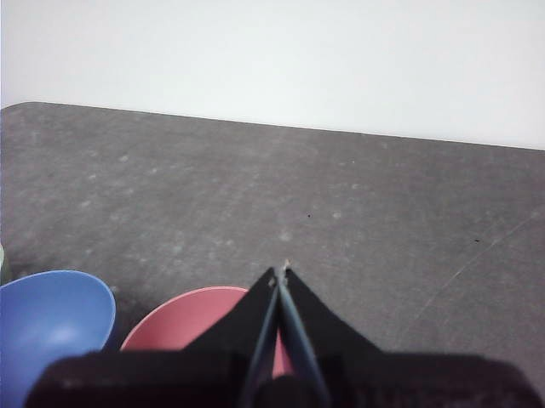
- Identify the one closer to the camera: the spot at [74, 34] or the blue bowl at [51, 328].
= blue bowl at [51, 328]
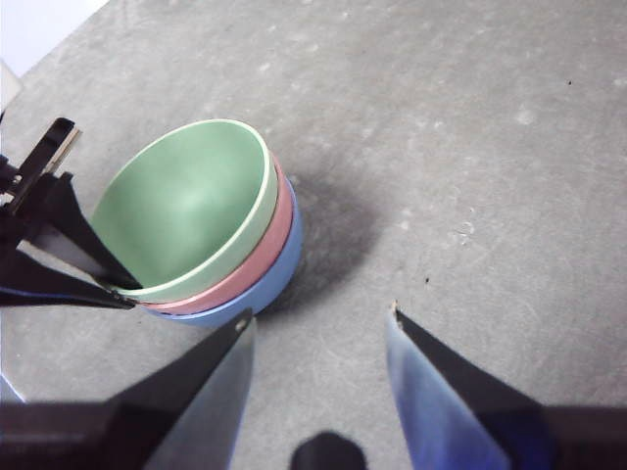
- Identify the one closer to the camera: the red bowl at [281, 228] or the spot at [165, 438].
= spot at [165, 438]
